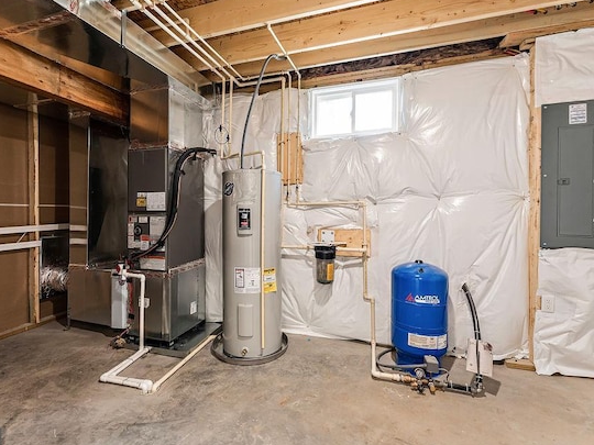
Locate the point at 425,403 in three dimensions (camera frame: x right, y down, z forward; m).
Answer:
(0.83, 1.18, 2.13)

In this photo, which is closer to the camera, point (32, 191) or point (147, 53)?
point (147, 53)

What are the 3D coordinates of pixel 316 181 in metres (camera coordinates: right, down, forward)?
(0.18, -0.41, 3.16)

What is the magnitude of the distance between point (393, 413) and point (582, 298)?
1737mm

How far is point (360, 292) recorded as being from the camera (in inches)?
121

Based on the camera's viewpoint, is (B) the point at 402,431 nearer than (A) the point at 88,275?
Yes

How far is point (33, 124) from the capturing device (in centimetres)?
316

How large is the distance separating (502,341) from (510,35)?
2444 millimetres

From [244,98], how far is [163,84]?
0.91 m

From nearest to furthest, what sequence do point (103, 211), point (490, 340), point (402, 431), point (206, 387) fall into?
point (402, 431) < point (206, 387) < point (490, 340) < point (103, 211)

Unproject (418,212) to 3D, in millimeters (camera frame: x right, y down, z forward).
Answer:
(1076, -90, 2884)

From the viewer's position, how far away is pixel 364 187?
3.02 meters

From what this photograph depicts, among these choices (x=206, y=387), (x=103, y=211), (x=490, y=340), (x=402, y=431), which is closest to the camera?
(x=402, y=431)

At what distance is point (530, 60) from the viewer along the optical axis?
262cm

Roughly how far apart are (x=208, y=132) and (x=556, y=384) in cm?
377

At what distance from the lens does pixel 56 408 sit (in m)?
1.90

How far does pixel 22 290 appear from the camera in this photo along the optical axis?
3.14 m

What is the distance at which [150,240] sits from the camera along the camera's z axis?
278 centimetres

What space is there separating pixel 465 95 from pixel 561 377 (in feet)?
7.68

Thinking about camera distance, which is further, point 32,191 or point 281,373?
point 32,191

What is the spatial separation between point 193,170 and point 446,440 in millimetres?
2851

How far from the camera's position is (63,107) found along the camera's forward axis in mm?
3057

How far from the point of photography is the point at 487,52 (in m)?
2.80
